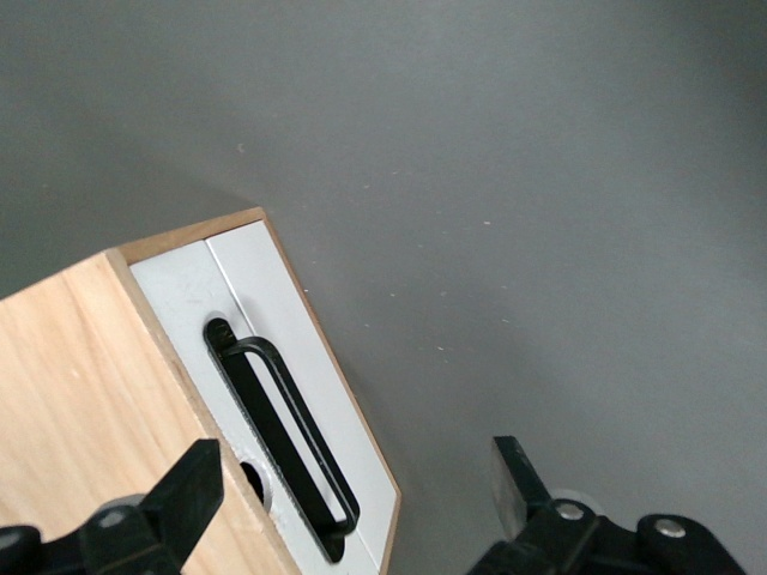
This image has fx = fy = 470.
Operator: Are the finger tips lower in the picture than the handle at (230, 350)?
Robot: Yes.
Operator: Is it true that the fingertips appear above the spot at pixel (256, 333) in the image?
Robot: No.
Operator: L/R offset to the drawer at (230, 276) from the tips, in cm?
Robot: From here, 10.8 cm to the left.
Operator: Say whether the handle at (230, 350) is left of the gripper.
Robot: yes
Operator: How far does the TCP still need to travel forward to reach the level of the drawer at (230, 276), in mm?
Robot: Roughly 192 mm ahead of the tips.
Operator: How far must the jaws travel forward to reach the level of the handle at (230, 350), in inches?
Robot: 5.6 in from the fingertips.
